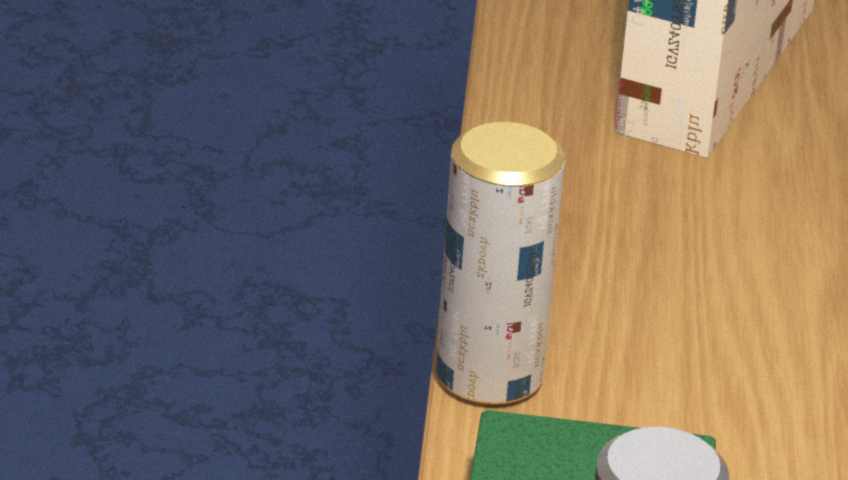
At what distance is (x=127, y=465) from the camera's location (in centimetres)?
234.9

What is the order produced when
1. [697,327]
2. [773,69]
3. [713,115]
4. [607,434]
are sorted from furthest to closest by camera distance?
[773,69]
[713,115]
[697,327]
[607,434]

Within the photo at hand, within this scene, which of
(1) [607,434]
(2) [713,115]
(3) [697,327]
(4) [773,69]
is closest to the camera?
(1) [607,434]

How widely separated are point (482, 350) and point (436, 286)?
49.37 inches

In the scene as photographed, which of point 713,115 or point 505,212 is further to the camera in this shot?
point 713,115

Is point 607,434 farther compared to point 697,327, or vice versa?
point 697,327

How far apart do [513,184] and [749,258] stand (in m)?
0.238

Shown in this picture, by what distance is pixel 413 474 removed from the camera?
7.745 feet

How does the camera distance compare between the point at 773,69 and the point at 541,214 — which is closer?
the point at 541,214

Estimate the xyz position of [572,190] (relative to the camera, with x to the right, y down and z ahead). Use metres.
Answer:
(0.081, -0.027, 1.532)

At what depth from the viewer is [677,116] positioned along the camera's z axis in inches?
61.47

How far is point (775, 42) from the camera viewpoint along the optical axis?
164.7cm

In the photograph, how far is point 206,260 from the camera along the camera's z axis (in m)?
2.610

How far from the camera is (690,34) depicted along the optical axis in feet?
5.025

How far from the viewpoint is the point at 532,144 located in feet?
4.305

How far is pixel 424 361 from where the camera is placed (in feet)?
8.190

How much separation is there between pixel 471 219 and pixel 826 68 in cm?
42.5

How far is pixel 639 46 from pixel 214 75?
4.552 ft

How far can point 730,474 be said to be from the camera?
1.330 m

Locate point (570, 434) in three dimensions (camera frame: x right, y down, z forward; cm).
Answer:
(6.7, 8.9, 128.5)

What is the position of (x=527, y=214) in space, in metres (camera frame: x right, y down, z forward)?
(0.048, -0.012, 1.301)

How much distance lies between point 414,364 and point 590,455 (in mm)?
1222

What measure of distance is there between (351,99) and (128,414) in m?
0.575
